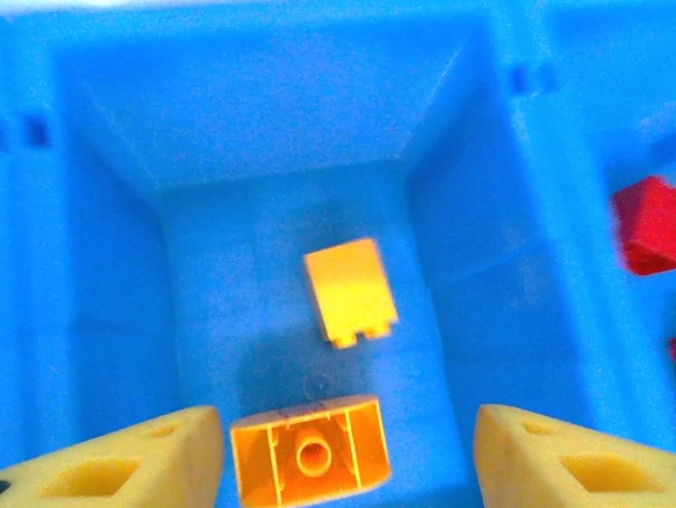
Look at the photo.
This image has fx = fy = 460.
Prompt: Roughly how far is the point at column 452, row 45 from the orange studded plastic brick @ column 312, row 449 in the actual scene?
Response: ~16.1 centimetres

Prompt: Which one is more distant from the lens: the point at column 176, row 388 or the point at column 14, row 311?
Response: The point at column 176, row 388

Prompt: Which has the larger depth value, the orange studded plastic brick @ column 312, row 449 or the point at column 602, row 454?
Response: The orange studded plastic brick @ column 312, row 449

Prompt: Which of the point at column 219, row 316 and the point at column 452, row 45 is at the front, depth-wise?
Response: The point at column 452, row 45

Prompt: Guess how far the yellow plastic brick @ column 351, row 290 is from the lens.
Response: ~20.0 centimetres

